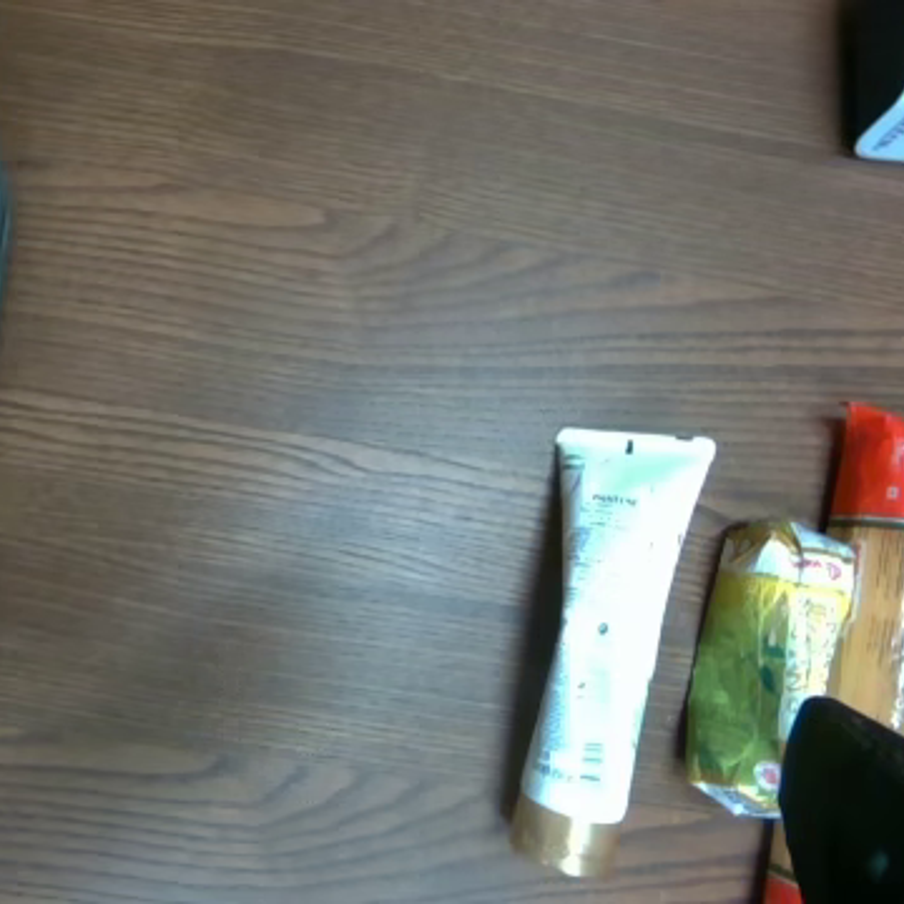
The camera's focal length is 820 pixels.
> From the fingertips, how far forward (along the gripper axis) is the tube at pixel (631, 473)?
about 0.282 m
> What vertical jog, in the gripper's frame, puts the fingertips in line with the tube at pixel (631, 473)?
0.111 m down
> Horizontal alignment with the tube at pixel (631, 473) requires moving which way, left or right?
right
